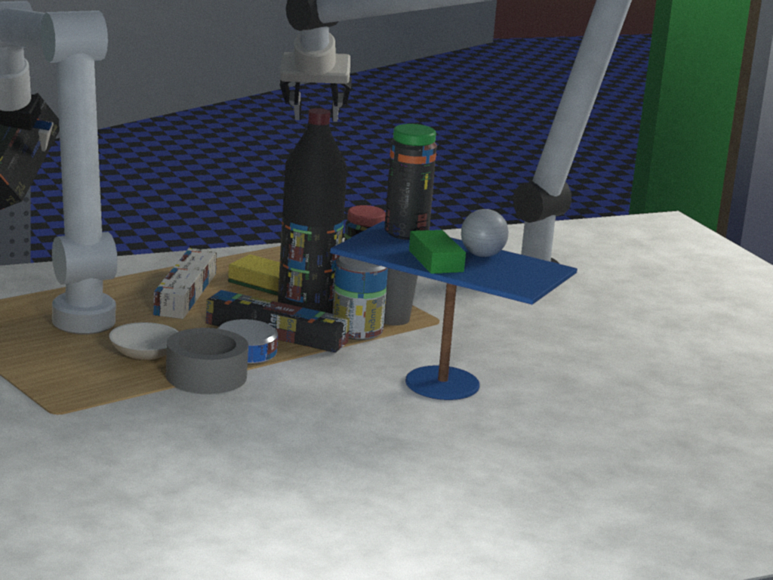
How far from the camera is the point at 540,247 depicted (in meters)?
2.713

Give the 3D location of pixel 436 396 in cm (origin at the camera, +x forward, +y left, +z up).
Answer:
(231.2, -6.7, -14.2)

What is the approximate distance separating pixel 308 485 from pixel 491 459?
0.801 ft

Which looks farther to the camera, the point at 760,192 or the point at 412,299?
the point at 760,192

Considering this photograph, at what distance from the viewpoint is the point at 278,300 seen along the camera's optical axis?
2520 mm

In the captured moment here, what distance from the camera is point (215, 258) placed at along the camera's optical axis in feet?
8.741

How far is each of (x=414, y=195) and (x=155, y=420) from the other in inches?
17.91

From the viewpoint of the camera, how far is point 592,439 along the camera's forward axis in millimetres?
2233

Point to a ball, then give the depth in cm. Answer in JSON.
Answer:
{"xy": [485, 232], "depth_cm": 226.8}

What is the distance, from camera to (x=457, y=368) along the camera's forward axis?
239.5 cm

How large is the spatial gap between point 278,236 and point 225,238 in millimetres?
160

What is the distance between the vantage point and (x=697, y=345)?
8.399 ft

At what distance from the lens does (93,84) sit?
2.370 m

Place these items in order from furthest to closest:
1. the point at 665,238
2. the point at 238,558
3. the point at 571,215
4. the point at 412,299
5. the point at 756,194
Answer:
the point at 571,215 > the point at 756,194 > the point at 665,238 > the point at 412,299 > the point at 238,558

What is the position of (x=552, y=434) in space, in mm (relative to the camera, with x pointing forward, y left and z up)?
(2239, -213, -186)

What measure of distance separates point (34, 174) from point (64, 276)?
33.9 cm

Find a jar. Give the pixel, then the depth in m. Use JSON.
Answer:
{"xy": [410, 180], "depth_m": 2.311}

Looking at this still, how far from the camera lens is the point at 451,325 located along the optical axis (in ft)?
7.623

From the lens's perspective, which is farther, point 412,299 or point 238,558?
point 412,299
